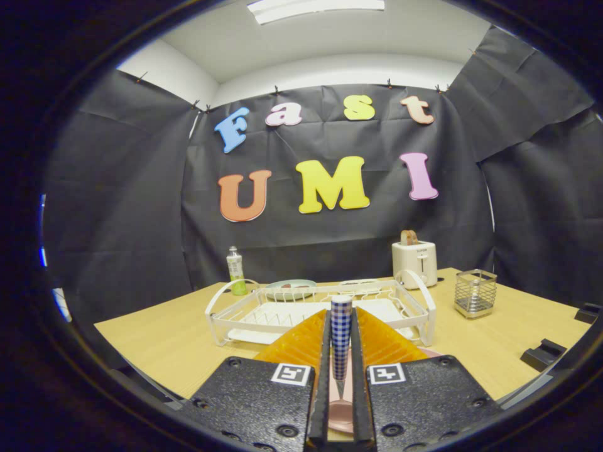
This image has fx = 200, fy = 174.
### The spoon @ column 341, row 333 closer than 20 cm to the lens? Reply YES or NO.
YES

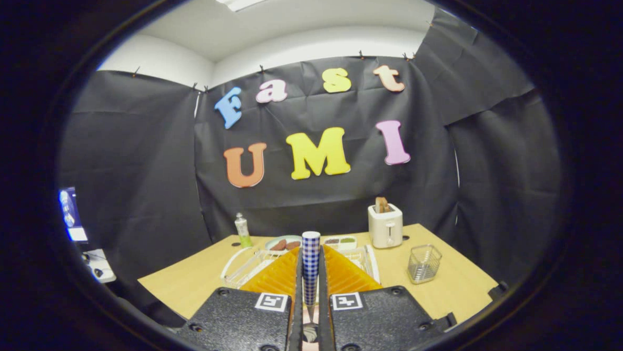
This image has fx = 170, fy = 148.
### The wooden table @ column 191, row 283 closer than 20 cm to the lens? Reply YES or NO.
NO

